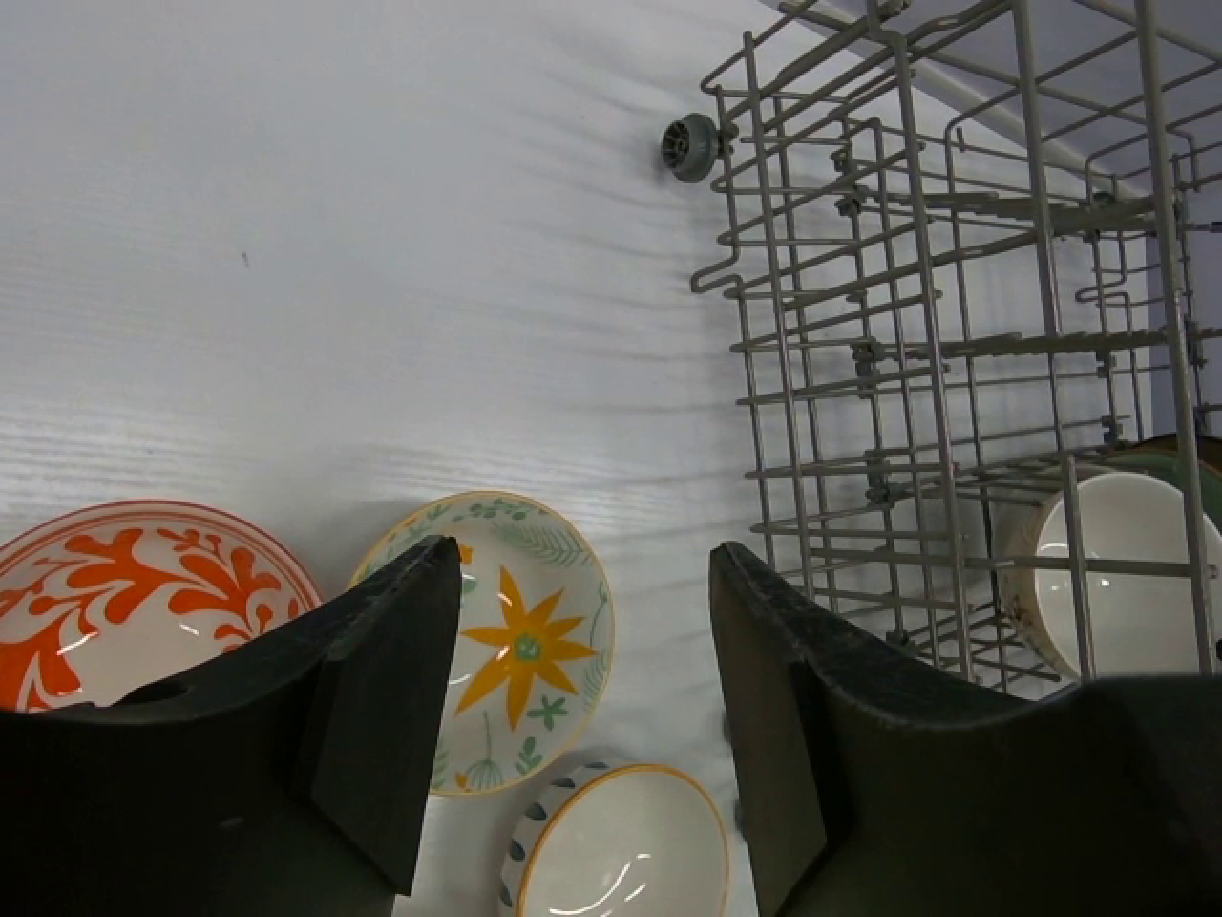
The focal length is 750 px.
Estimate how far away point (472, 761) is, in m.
0.311
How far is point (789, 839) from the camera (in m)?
0.083
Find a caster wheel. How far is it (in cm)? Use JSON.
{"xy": [690, 142], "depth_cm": 39.7}
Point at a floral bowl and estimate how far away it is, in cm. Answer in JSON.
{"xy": [537, 625], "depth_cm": 34.8}
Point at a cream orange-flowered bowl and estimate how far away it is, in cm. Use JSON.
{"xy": [121, 593], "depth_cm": 26.4}
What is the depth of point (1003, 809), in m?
0.044
